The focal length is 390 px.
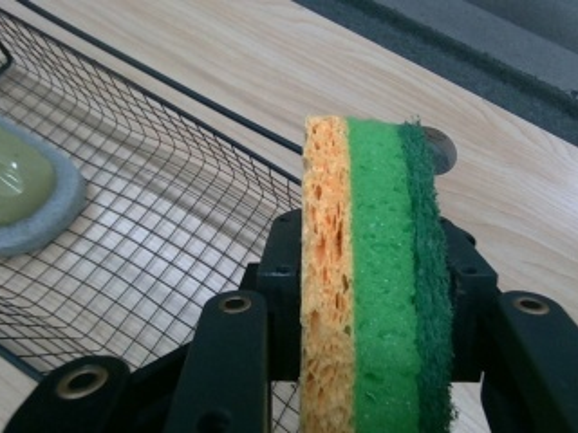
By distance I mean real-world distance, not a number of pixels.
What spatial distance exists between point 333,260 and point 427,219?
0.76 inches

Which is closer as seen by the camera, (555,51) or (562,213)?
(562,213)

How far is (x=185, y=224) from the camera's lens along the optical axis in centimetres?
28.9

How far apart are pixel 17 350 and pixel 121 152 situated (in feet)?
0.488

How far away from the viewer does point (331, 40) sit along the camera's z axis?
1.219 ft

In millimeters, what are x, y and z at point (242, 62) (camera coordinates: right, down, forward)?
(-40, -138, 355)

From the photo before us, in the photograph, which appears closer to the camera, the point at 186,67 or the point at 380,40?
the point at 186,67

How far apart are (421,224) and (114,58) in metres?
0.359

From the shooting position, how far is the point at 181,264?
276mm

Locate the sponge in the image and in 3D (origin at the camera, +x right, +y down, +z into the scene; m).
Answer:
(374, 271), at (0.015, 0.010, 0.069)

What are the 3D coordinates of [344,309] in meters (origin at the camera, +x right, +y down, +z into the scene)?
(0.010, 0.016, 0.067)

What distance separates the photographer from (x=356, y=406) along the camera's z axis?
6.3cm

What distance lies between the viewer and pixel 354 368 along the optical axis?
0.064 meters

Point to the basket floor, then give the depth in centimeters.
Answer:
(150, 244), 28.2 centimeters

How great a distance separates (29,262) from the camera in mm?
274

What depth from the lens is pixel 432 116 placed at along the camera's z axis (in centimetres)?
33.9

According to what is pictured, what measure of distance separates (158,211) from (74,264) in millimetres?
62

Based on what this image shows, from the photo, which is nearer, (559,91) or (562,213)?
(562,213)

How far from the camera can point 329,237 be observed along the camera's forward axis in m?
0.072
